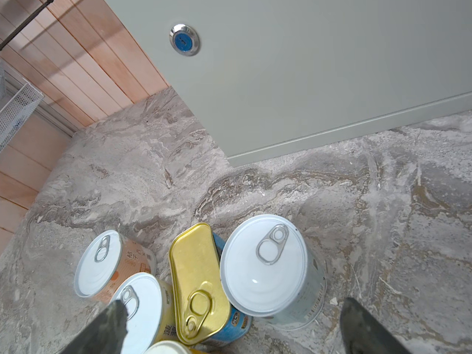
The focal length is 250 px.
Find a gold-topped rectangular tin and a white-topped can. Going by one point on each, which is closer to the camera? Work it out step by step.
Gold-topped rectangular tin: pixel (202, 307), depth ≈ 21.5 cm
White-topped can: pixel (274, 280), depth ≈ 18.4 cm
Comparison: 18.4 < 21.5
Closer: white-topped can
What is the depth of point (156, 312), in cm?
22.0
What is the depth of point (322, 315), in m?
0.210
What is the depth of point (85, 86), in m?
0.718
